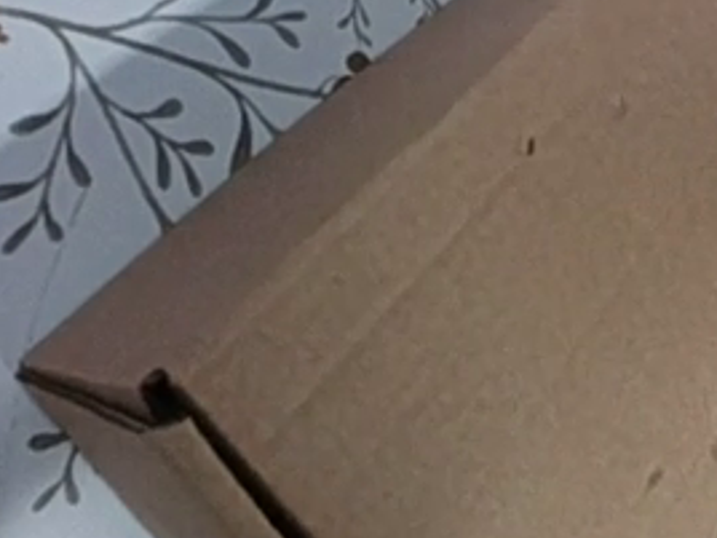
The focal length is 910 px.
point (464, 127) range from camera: 127 millimeters
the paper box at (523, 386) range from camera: 127 millimeters
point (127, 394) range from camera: 102 millimeters
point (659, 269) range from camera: 148 millimeters
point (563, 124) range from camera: 139 millimeters
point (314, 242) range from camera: 111 millimeters
